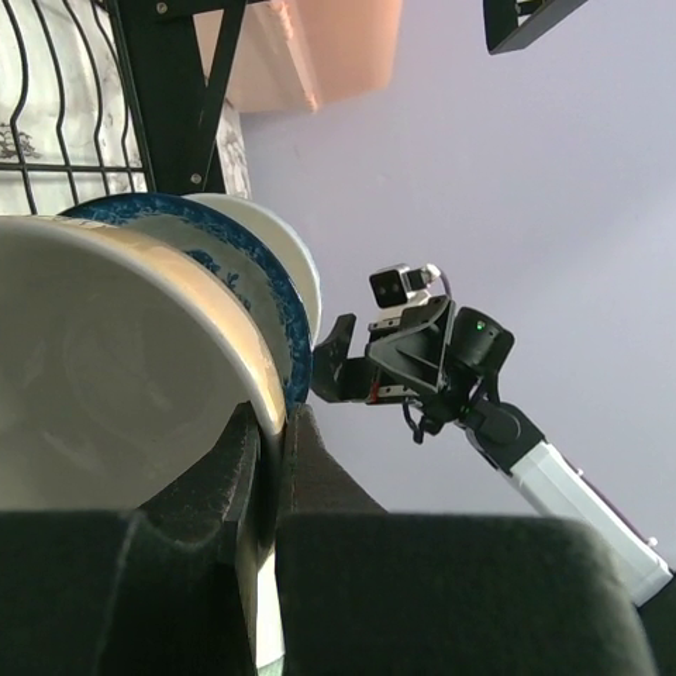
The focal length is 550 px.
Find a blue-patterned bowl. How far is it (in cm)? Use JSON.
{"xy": [195, 228], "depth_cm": 20.3}
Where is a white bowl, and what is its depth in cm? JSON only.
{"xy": [69, 362], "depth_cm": 16.2}
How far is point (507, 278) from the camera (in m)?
0.818
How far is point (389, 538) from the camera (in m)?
0.033
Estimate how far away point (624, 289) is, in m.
0.795
